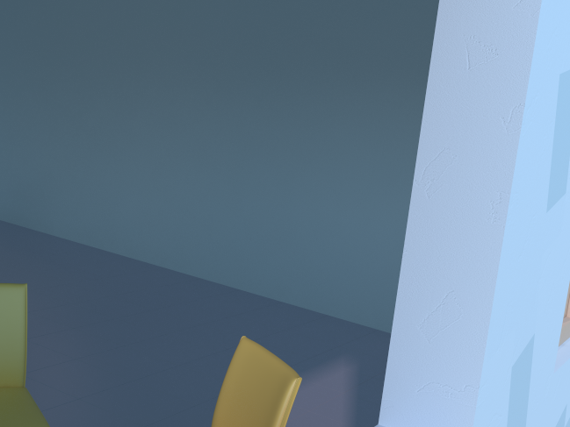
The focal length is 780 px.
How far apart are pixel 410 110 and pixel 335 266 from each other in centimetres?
116

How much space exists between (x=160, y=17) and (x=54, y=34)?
125 centimetres

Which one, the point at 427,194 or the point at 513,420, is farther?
the point at 513,420

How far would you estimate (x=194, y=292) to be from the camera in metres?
5.60

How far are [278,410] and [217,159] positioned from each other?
4101mm

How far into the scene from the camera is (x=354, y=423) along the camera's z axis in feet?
11.7

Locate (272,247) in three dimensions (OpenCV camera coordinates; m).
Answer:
(-0.09, 0.25, 5.68)

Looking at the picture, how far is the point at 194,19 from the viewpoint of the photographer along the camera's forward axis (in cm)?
613

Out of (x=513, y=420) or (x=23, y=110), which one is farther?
(x=23, y=110)

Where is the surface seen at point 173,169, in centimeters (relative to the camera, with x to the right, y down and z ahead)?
(-89, -35, 620)

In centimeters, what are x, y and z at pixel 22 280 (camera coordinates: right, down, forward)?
(-182, 46, 533)

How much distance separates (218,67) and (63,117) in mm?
1765

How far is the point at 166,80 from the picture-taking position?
622 centimetres

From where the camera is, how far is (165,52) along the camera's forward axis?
20.5ft

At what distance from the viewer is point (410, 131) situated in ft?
16.9

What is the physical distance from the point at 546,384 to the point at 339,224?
3.22m

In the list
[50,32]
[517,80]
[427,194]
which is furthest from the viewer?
[50,32]

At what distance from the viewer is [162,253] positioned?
6293 mm

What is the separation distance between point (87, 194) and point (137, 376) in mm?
3308

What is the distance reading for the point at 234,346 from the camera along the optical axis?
4.46 metres

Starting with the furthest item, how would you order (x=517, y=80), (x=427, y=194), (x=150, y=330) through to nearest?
1. (x=150, y=330)
2. (x=427, y=194)
3. (x=517, y=80)

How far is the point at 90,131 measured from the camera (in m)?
6.72

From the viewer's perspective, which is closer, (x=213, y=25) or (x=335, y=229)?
(x=335, y=229)
